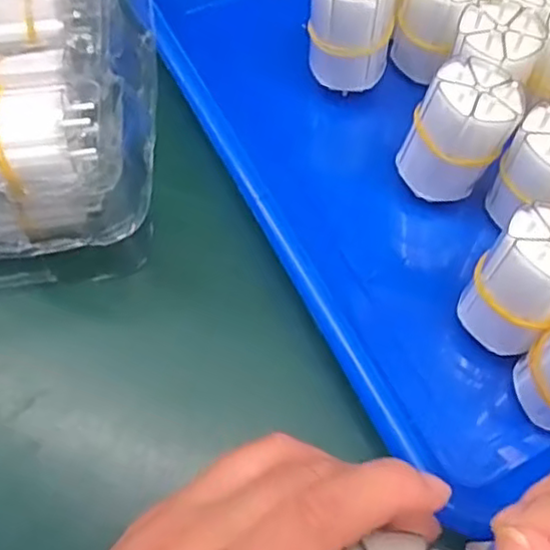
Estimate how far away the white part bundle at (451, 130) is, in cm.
29.6
